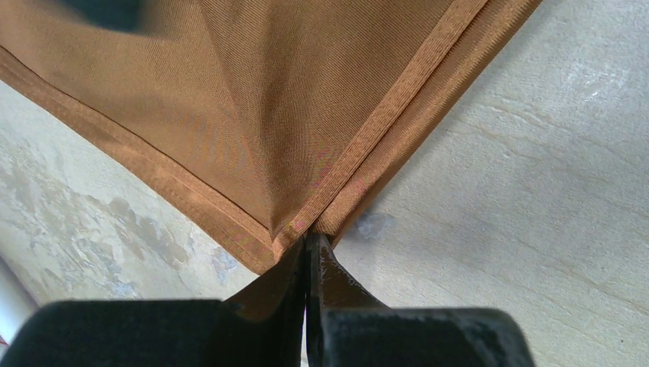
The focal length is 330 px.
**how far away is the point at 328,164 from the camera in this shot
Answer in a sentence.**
The distance from the camera to the point at 328,164 is 13.6 cm.

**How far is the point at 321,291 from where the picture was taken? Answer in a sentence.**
The distance from the camera to the point at 321,291 is 8.5 cm.

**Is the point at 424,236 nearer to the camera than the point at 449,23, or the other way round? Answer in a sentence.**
Between the point at 449,23 and the point at 424,236, the one more in the foreground is the point at 449,23.

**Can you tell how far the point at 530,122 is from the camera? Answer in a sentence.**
The point at 530,122 appears at a camera distance of 10.8 cm.

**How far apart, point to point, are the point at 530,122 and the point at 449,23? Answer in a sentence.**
Taking depth into account, the point at 530,122 and the point at 449,23 are 4.2 cm apart.

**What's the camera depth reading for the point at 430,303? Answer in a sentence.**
From where the picture was taken, the point at 430,303 is about 15.9 cm away.

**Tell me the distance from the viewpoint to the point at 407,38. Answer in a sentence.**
The photo places the point at 407,38 at a depth of 10.7 cm.

